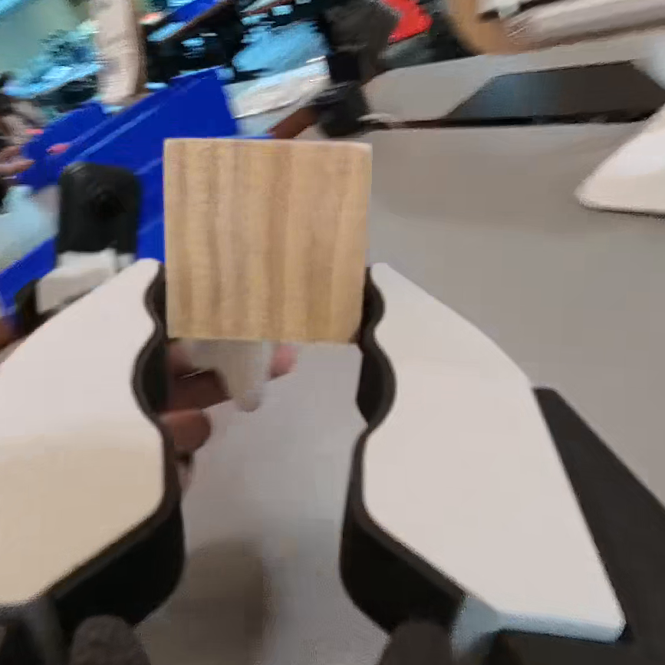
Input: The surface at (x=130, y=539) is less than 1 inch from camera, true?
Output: no
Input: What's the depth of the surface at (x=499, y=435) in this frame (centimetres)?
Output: 8.9 centimetres
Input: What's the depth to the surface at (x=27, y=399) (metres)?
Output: 0.086 metres
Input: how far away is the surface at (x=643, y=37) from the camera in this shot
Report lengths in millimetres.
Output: 630 millimetres
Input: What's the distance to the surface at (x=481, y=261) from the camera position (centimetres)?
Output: 45.6 centimetres
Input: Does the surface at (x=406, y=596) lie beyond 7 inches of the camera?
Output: no
